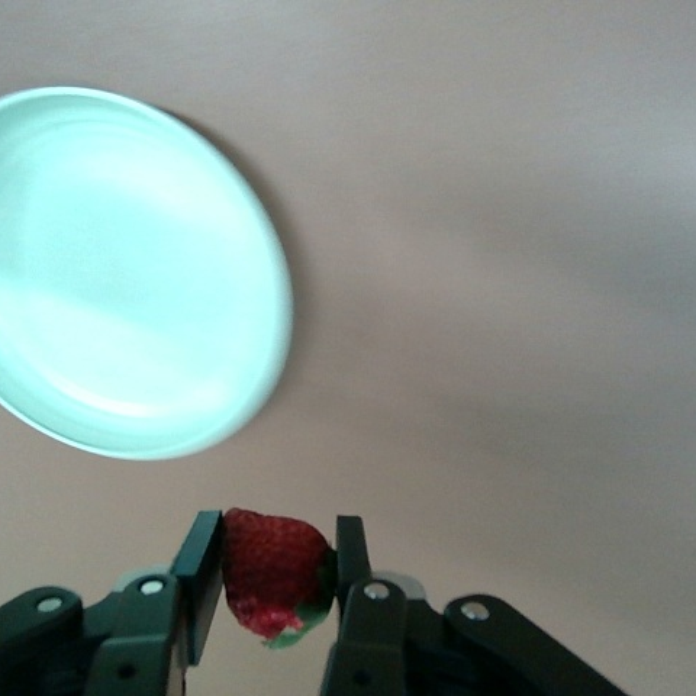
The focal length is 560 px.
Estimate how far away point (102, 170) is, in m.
0.284
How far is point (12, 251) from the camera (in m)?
0.308
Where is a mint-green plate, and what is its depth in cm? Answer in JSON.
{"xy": [100, 264], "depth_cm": 30.5}
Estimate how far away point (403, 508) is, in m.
0.350
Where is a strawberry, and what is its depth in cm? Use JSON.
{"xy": [277, 558], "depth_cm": 13.6}
